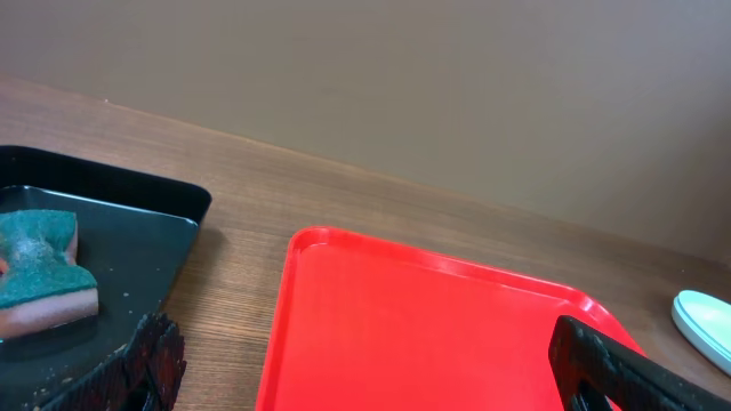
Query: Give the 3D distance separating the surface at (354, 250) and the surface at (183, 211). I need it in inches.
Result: 7.1
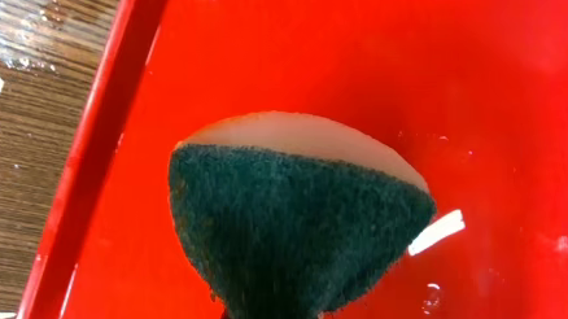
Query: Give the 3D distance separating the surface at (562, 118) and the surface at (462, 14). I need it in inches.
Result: 3.1
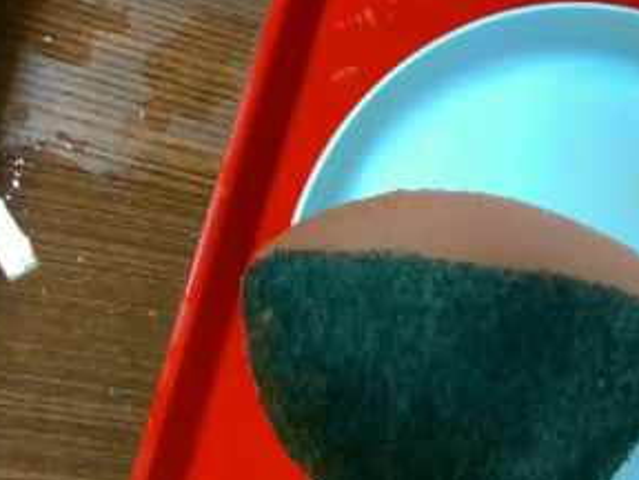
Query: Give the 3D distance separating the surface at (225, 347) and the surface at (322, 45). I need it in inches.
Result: 3.6
